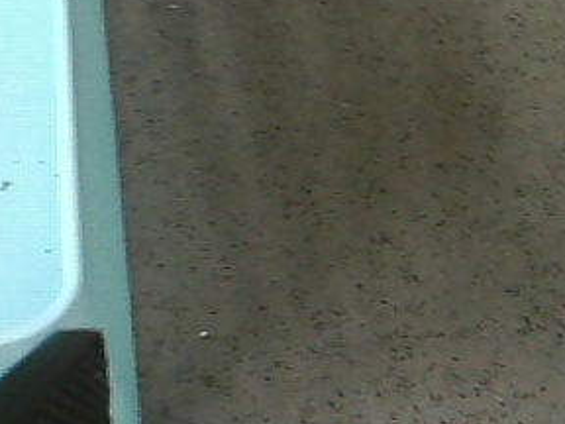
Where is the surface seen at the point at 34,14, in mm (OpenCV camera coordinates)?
(-122, -98, 490)

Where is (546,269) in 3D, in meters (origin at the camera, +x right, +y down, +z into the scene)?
(0.098, 0.022, 0.353)

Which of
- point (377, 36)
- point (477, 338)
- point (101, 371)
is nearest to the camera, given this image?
point (101, 371)

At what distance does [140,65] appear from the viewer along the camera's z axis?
0.460m

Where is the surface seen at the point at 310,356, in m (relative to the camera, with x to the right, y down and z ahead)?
(0.010, 0.051, 0.350)

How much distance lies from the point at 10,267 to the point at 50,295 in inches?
0.91

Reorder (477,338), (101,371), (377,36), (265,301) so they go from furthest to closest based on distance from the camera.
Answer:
(377,36) → (265,301) → (477,338) → (101,371)

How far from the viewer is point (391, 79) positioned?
0.427 metres

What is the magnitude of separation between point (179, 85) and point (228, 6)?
0.183 ft

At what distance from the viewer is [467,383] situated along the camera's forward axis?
332mm

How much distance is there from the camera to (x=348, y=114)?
41.8 cm

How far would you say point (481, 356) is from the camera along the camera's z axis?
0.337 metres

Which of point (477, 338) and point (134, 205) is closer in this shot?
point (477, 338)

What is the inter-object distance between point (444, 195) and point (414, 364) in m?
0.075

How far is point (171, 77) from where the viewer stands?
1.479 ft

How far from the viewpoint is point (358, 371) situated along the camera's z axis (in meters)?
0.343

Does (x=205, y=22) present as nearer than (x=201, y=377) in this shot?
No

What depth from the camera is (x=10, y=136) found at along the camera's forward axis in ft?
1.445

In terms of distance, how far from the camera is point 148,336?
1.203ft

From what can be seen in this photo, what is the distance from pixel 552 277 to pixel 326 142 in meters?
0.114

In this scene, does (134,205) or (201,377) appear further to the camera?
(134,205)

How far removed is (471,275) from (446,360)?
3.6 cm

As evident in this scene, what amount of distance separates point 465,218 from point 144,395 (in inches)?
5.33
